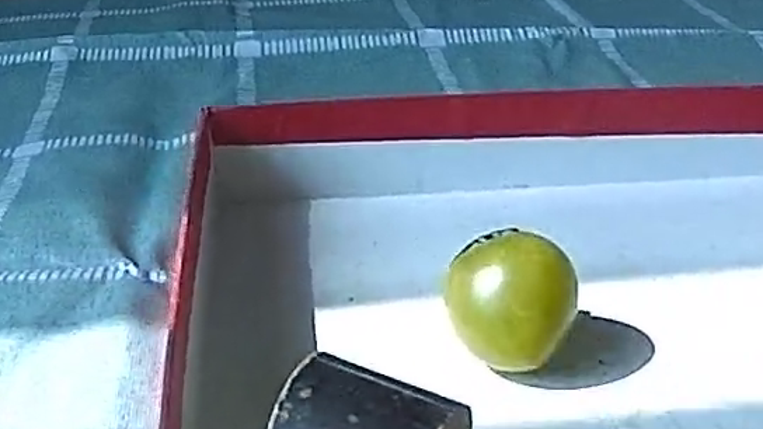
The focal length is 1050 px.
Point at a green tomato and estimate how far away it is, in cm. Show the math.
Pixel: (512, 302)
Edges: (464, 248), (562, 346)
Span in the image = sqrt((562 - 464)**2 + (346 - 248)**2) = 139 px
True span ~ 3.6 cm
Distance from the camera = focal length * true span / span in the image = 1050 * 3.6 / 139 = 27.2 cm
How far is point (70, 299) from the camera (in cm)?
30.7
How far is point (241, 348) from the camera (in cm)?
27.8
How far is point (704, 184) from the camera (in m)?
0.35
